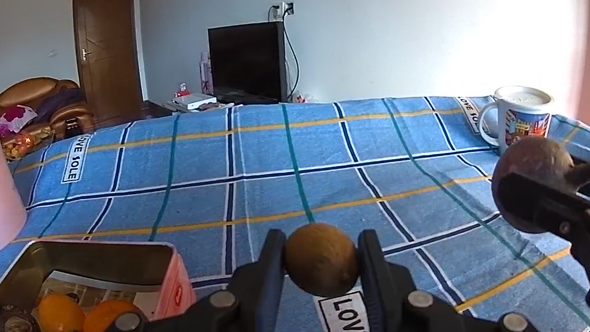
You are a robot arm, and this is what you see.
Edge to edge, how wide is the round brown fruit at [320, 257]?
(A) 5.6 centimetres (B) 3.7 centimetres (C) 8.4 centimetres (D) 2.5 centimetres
D
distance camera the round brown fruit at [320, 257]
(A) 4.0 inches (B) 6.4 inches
A
